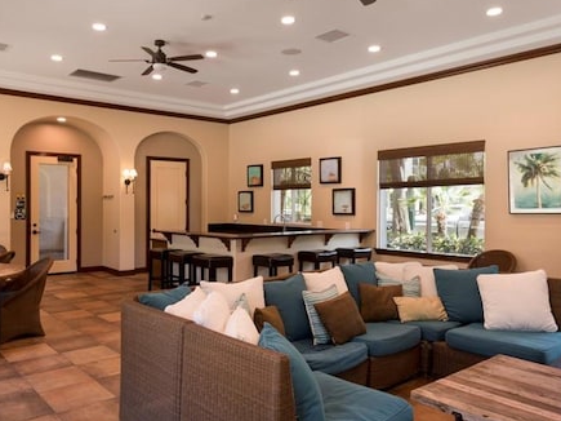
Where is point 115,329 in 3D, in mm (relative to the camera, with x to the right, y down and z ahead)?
(-1936, 1394, 5490)

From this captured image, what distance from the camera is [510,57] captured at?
21.2ft

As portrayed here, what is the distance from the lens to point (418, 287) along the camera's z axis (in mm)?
4551

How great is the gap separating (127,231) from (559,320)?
7.43 meters

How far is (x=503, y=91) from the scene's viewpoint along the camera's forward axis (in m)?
6.65

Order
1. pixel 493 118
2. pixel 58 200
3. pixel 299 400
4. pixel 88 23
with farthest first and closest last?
pixel 58 200
pixel 493 118
pixel 88 23
pixel 299 400

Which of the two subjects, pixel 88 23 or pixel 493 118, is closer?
pixel 88 23

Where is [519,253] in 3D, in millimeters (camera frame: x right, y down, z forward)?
(3125, 561, 6588)

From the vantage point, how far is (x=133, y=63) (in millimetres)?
7099

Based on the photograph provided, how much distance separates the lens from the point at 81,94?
330 inches

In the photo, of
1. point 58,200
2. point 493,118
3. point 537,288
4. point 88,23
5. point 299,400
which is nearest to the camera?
point 299,400

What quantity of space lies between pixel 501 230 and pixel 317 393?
17.6 feet

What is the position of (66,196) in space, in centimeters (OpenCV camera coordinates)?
(-434, -27, 935)

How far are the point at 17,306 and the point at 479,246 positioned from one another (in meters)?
6.03

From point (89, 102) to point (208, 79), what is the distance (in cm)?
241

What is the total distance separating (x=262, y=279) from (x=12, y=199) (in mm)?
6947

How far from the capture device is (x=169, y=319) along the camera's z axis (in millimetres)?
2650

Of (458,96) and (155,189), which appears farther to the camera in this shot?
(155,189)

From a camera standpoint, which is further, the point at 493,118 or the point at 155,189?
the point at 155,189

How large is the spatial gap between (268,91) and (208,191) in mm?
2801

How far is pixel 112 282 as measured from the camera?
28.3 ft

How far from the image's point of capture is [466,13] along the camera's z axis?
5509 mm

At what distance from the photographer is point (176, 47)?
6.34m
